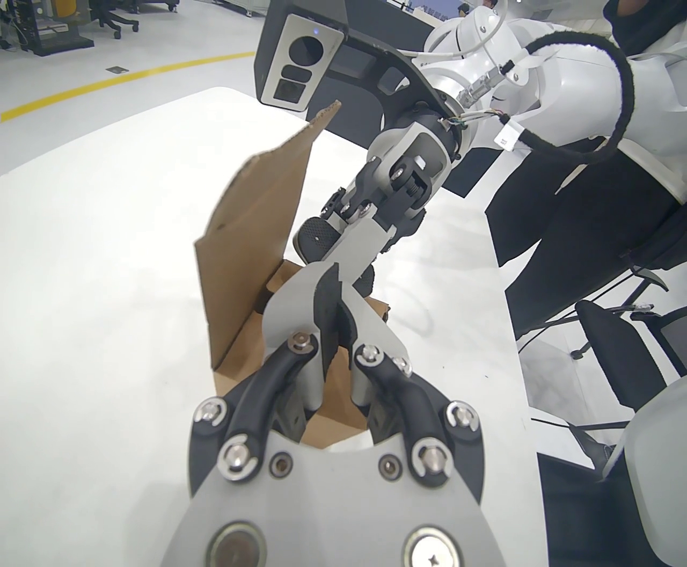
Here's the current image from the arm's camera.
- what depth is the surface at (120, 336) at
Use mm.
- around 188 mm
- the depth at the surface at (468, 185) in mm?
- around 1029 mm
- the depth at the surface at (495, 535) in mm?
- around 180 mm
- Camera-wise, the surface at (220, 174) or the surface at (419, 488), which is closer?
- the surface at (419, 488)
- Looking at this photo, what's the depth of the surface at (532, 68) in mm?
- around 199 mm
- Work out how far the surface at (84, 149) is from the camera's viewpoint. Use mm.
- around 275 mm
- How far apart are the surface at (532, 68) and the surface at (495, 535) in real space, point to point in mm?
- around 381 mm
